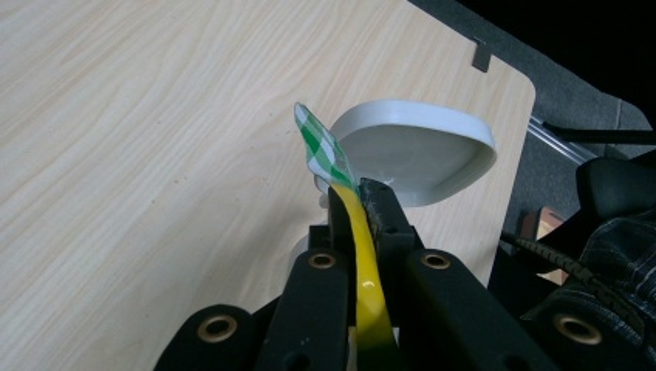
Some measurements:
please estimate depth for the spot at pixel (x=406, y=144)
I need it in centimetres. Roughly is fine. 15cm
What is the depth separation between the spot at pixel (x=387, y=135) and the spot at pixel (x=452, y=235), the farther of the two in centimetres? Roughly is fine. 18cm
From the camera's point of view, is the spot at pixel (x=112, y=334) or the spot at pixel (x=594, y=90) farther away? the spot at pixel (x=594, y=90)
